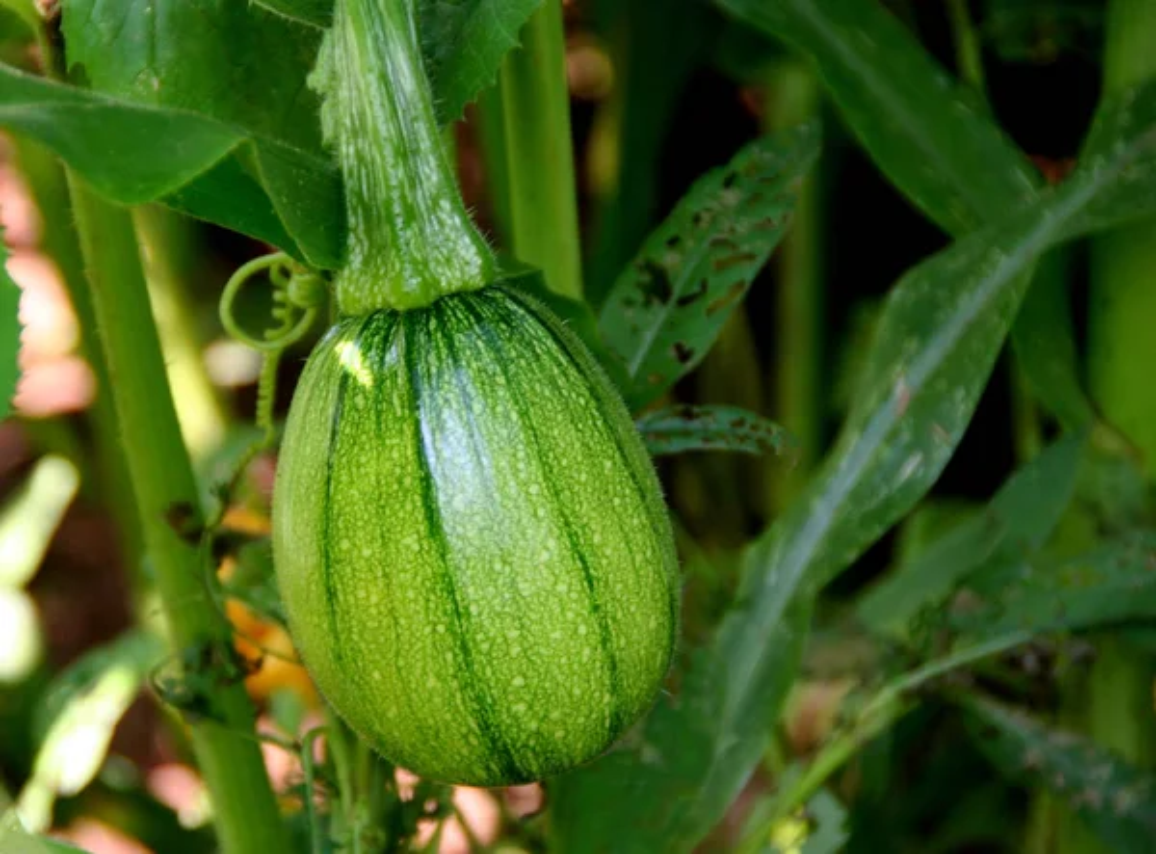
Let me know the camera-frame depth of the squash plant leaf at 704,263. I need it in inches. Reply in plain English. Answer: The camera is separated from the squash plant leaf at 704,263 by 25.4 in.
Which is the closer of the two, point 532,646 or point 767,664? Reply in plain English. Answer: Of point 767,664 and point 532,646, the one nearer the lens is point 532,646.
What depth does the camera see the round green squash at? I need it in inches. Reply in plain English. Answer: The round green squash has a depth from the camera of 20.3 in.
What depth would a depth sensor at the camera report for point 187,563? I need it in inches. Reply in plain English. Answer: Seen from the camera, point 187,563 lies at a depth of 23.9 in.
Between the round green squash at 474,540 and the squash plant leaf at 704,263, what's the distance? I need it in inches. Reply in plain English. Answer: The direct distance between the round green squash at 474,540 and the squash plant leaf at 704,263 works out to 6.2 in.
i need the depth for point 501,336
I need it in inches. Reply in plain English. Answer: The scene depth at point 501,336 is 21.0 in.
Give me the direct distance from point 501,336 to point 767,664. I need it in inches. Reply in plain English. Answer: The direct distance between point 501,336 and point 767,664 works out to 6.8 in.
